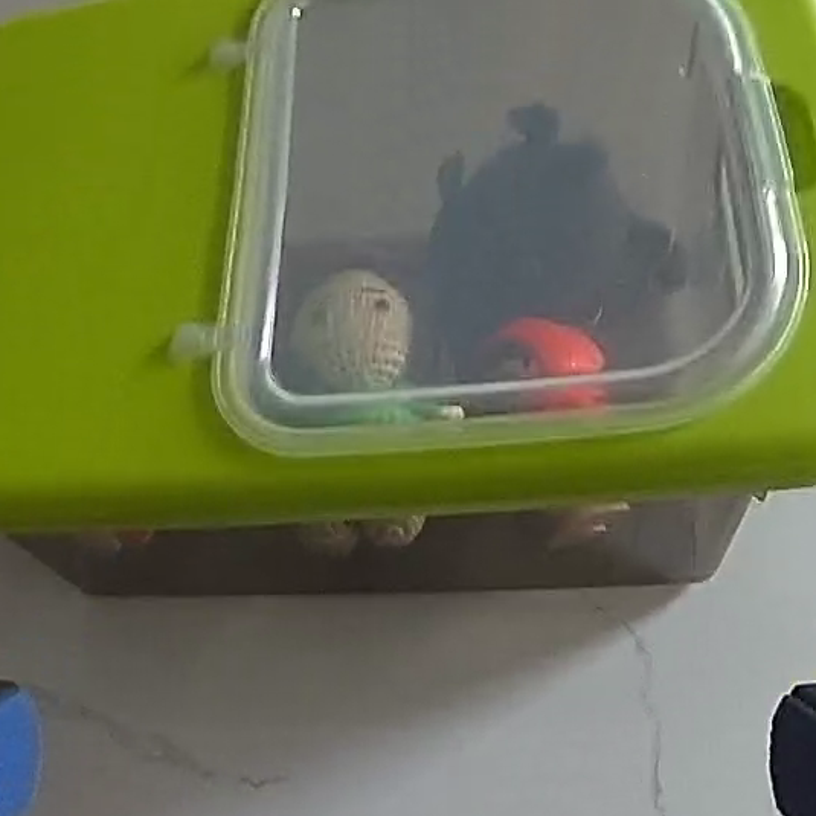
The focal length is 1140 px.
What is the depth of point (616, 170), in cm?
35.8
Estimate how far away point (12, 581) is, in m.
0.493
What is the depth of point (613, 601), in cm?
45.2
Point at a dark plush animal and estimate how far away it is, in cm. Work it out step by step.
Location: (537, 228)
Edges: (429, 244), (658, 222)
Size in the image = √((658 - 429)² + (244 - 222)²) = 230 px
True size ≈ 7.3 cm
Distance from the camera = focal length × true size / size in the image = 1140 × 7.3 / 230 = 36.2 cm
